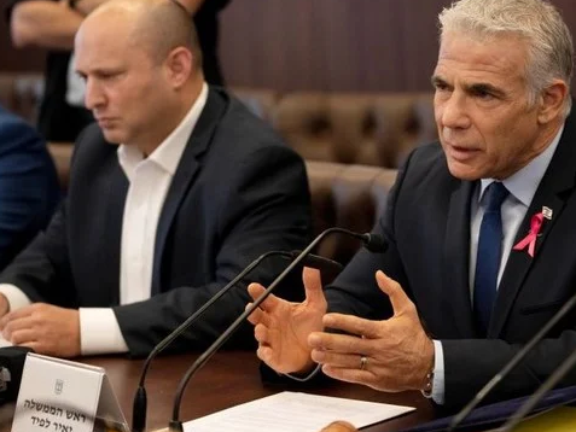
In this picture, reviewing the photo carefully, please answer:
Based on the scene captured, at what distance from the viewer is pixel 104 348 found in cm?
634

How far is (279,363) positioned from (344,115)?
17.6 feet

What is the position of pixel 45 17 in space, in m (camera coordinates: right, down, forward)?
(-0.88, -0.72, 10.28)

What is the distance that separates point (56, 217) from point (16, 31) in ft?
8.81

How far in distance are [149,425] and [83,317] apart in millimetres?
1314

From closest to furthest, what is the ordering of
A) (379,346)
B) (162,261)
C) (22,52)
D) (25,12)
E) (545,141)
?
(379,346)
(545,141)
(162,261)
(25,12)
(22,52)

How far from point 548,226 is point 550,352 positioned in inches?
18.6

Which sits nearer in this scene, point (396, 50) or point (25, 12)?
point (25, 12)

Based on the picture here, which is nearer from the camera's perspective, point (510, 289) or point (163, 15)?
point (510, 289)

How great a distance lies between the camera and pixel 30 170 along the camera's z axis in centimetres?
871

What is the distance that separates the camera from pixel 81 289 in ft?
25.1

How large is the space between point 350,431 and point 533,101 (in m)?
1.67

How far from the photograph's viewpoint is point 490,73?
564 cm

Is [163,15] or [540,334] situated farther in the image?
[163,15]

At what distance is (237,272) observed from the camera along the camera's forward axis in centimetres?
674

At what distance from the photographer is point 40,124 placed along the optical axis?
11.1m

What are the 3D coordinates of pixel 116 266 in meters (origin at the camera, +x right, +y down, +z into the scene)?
(-0.45, 0.13, 7.49)

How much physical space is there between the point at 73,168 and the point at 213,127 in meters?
0.60

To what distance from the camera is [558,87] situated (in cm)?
573

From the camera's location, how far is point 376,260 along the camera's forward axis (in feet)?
20.4

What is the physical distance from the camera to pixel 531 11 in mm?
5606

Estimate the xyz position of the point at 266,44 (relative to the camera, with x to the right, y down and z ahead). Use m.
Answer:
(-0.11, -0.85, 13.98)

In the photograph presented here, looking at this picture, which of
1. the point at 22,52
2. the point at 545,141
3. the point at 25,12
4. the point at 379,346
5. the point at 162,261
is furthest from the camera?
the point at 22,52
